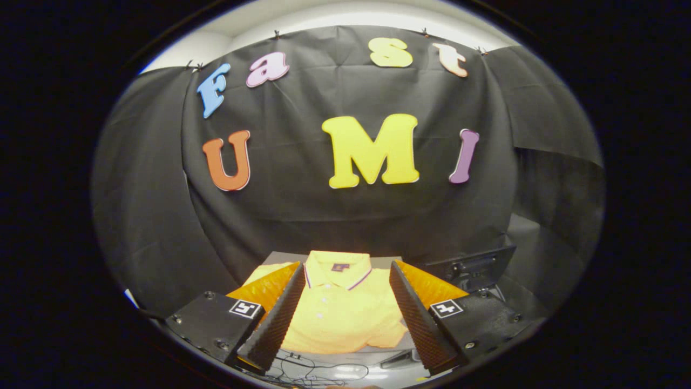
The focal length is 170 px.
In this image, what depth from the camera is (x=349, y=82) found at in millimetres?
545

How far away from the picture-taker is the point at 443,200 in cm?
71.9

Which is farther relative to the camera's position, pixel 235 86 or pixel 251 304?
pixel 235 86

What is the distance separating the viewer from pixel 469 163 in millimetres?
655

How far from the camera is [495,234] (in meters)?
0.661

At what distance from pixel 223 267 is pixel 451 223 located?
138.9 cm

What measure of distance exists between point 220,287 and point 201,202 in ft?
2.079

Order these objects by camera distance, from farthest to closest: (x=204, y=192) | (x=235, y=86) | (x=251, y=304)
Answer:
(x=204, y=192)
(x=235, y=86)
(x=251, y=304)

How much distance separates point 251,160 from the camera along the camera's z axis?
0.670 m

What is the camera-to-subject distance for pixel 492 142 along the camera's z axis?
0.601m

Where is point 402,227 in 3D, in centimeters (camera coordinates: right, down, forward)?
(23.7, 16.1, 75.9)

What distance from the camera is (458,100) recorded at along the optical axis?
546 mm

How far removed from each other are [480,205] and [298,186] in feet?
2.897

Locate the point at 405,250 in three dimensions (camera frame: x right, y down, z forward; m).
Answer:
(0.272, 0.308, 0.788)

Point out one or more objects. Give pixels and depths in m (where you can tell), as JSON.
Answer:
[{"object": "folded yellow polo shirt", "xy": [340, 319]}, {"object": "grey table", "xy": [281, 255], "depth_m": 0.498}]

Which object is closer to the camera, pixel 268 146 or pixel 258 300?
pixel 258 300

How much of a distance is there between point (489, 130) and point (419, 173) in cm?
48.9

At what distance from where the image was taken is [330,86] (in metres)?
0.550
